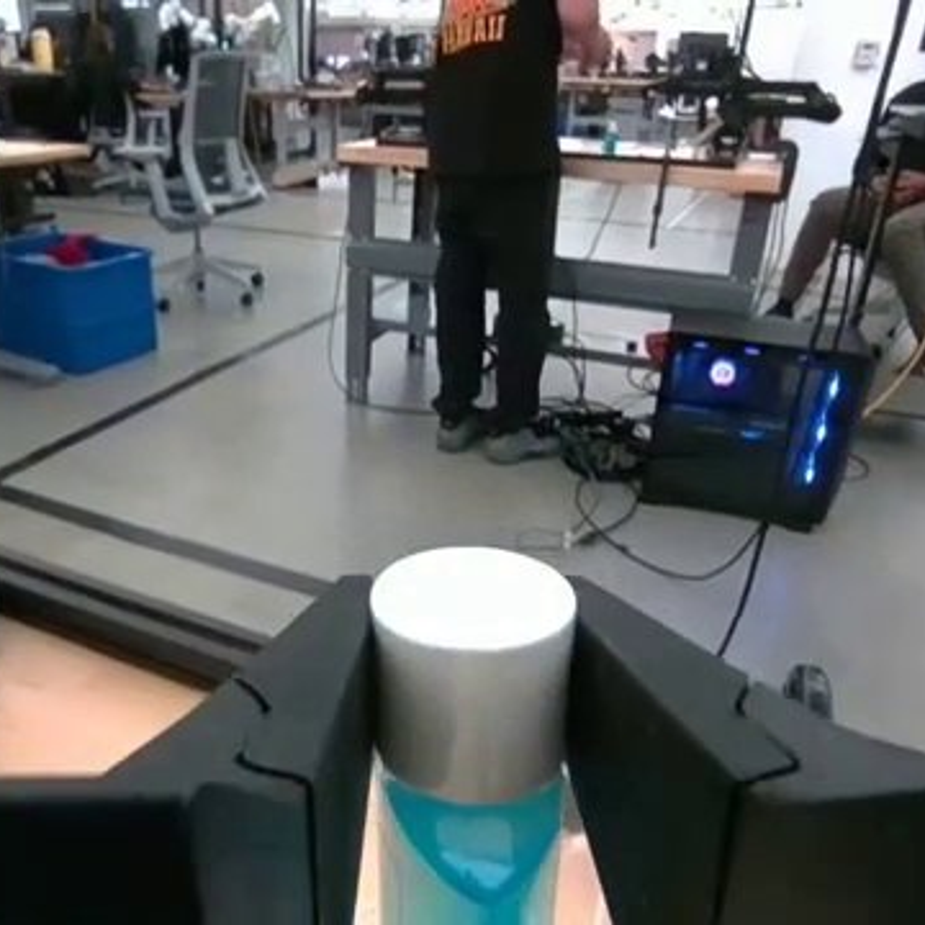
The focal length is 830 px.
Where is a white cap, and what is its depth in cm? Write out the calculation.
Pixel: (468, 605)
Opposite edges: (472, 548), (472, 802)
Span in the image = 802 - 548 = 254 px
Physical span ≈ 2.8 cm
Distance from the camera = focal length × physical span / span in the image = 830 × 2.8 / 254 = 9.1 cm
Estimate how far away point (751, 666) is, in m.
1.607
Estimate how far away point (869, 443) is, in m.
2.564
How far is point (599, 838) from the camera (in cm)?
8.4
